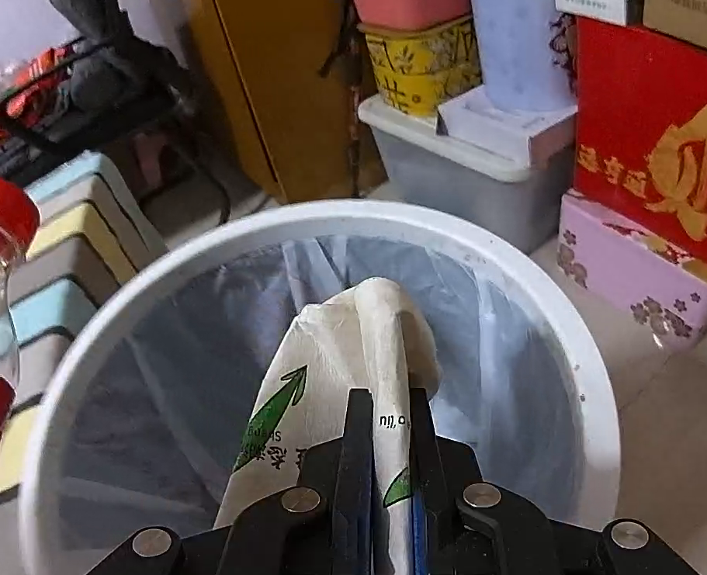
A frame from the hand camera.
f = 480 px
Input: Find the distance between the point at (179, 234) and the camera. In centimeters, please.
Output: 115.8 centimeters
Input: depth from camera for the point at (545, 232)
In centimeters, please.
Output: 82.2 centimeters
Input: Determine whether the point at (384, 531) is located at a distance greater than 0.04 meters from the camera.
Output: Yes
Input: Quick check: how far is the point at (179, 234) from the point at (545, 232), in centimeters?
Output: 86.1 centimeters
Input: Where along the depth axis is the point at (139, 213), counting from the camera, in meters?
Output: 0.452 meters
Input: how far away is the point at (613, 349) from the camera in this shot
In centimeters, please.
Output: 70.0 centimeters
